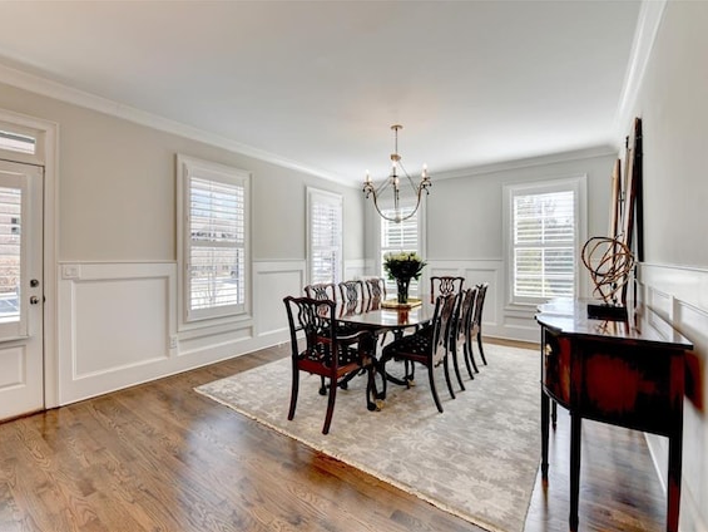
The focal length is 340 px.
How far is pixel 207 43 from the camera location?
2270mm

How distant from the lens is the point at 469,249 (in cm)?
568

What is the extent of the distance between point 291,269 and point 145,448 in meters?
3.18

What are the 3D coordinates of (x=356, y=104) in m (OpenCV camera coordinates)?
(0.02, -1.52, 3.23)

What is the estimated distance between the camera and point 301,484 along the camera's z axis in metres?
1.88

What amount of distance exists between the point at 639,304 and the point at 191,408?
11.7 ft

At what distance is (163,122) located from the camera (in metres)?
3.52

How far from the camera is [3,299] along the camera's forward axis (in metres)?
2.53

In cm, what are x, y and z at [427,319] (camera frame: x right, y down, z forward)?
(63, 46, 298)

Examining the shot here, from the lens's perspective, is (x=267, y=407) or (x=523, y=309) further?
(x=523, y=309)

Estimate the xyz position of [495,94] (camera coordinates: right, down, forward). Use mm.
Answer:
(1245, -1513, 3093)

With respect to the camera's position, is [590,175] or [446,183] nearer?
[590,175]

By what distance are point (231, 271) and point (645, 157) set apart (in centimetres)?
412

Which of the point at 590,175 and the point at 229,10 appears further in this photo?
the point at 590,175

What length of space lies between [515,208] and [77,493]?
566cm

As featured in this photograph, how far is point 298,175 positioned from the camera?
5.29m

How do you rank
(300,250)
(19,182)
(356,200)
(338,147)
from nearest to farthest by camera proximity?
(19,182) < (338,147) < (300,250) < (356,200)

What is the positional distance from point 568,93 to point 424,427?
10.1ft

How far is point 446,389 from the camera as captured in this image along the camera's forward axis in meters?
3.26

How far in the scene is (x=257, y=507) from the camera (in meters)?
1.70

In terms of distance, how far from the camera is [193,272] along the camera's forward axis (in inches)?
152

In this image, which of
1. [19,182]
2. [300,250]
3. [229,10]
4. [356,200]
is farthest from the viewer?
[356,200]

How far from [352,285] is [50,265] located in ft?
9.52
